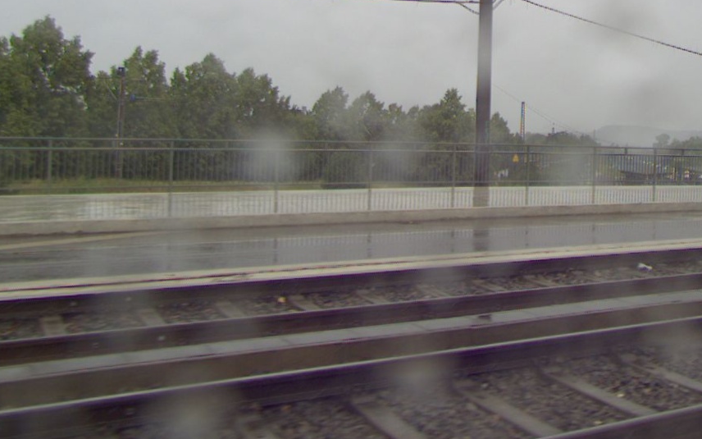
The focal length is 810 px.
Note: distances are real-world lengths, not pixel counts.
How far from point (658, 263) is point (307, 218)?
27.9 ft

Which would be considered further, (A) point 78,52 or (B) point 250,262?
(A) point 78,52

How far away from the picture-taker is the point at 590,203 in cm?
1931

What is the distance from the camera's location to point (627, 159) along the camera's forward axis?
25.5 meters

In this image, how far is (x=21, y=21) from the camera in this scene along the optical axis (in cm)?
5917

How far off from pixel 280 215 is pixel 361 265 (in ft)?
27.0

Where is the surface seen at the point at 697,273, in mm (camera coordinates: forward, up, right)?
(8037, -553, 3562)

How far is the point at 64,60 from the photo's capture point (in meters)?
58.6

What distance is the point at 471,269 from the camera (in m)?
8.80

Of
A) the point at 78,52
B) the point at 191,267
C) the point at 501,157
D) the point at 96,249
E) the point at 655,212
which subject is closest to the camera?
the point at 191,267

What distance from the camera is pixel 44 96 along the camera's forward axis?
2321 inches

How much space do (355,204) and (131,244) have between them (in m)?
4.38

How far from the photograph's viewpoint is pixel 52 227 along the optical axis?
1462cm

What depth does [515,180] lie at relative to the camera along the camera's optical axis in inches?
924

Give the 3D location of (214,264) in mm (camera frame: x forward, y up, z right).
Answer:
(8631, -429, -1368)

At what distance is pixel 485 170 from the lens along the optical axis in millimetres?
23480

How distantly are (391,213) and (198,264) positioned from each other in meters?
8.85

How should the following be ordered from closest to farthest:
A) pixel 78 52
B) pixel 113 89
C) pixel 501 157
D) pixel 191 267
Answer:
pixel 191 267 < pixel 501 157 < pixel 78 52 < pixel 113 89

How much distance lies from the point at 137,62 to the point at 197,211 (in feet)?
188

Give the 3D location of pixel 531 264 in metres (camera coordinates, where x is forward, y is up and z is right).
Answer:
(9.01, -0.50, 2.03)

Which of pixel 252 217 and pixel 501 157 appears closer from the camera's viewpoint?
pixel 252 217

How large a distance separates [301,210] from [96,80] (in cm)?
5628
